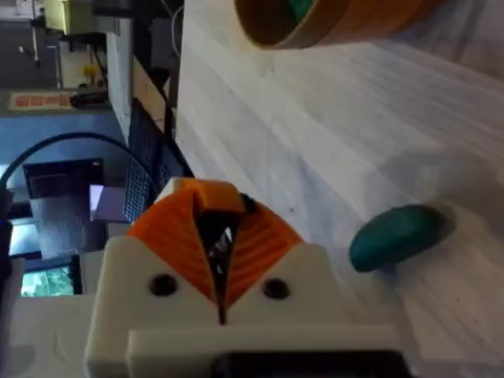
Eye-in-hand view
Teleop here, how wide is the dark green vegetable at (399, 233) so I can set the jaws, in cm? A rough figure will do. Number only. 3
